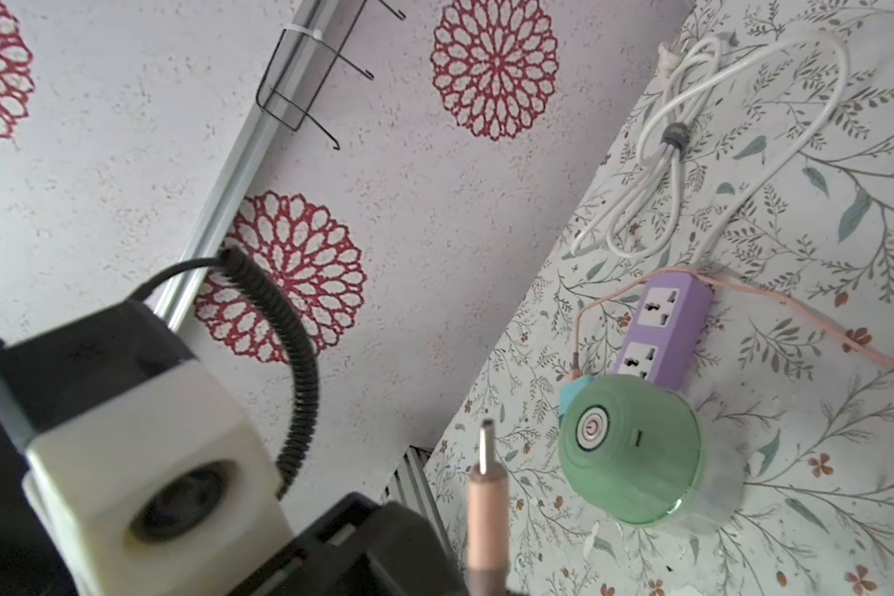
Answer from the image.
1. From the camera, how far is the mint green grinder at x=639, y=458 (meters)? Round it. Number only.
0.30
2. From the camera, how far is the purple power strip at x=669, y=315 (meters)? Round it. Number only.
0.43
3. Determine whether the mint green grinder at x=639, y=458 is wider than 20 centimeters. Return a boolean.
False
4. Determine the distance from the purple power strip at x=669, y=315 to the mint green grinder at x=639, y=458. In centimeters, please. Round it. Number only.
16
